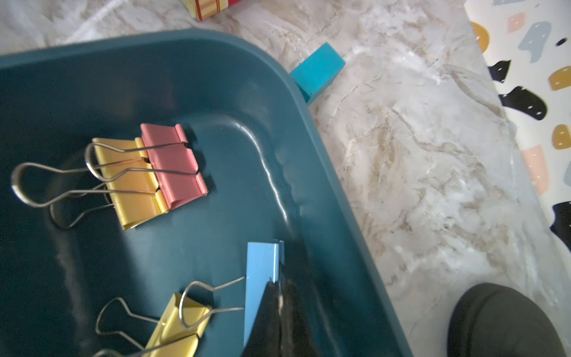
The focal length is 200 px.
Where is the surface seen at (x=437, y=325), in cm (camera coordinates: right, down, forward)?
(13.3, 11.8, 17.0)

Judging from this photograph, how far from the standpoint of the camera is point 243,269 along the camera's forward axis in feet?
0.463

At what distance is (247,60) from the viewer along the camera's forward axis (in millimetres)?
111

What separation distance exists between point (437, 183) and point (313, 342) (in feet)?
0.674

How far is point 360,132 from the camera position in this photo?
191 millimetres

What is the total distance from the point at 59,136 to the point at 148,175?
47mm

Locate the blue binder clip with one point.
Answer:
(260, 272)

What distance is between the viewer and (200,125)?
153mm

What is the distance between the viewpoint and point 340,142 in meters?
0.184

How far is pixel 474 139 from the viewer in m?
0.225

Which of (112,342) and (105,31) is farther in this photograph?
(105,31)

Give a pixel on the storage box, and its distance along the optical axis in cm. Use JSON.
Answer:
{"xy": [185, 40], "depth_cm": 9.8}

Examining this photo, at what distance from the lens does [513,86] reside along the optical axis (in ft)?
0.865

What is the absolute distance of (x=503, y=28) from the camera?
26.5 cm

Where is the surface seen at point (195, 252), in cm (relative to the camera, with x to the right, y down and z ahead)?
(-5.9, 4.8, 13.6)

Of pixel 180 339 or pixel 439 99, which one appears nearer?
pixel 180 339

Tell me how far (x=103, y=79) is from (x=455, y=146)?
300 mm

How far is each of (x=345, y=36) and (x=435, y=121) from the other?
0.129 m

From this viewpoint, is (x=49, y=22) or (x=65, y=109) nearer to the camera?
(x=65, y=109)
